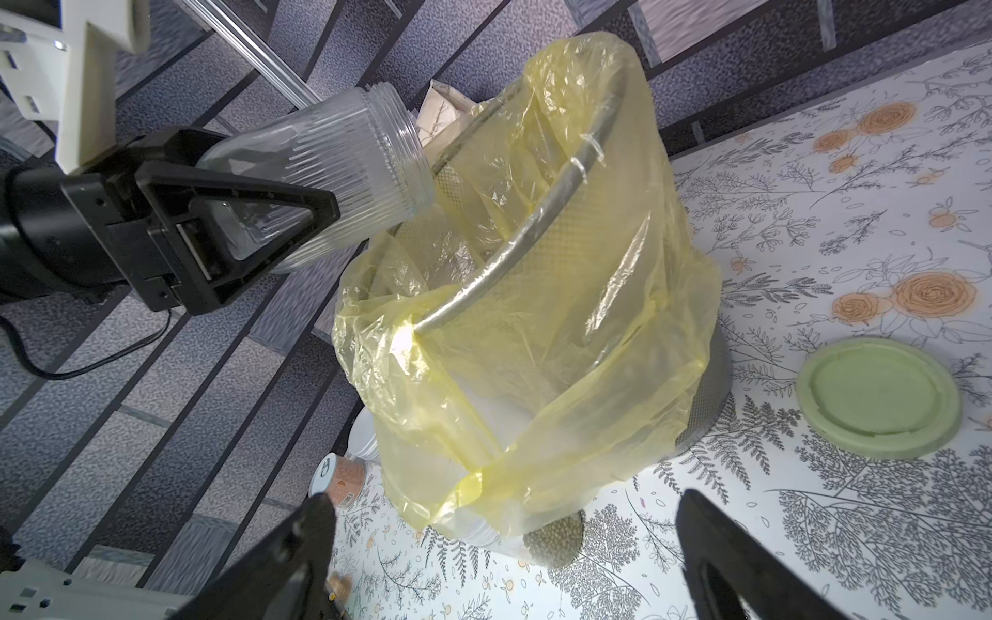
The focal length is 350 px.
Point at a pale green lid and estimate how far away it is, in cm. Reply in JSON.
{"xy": [881, 405], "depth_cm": 23.9}
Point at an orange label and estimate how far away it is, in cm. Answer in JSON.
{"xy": [341, 474], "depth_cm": 60.6}
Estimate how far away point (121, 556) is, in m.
0.546
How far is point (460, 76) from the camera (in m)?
0.618
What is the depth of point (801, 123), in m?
0.416
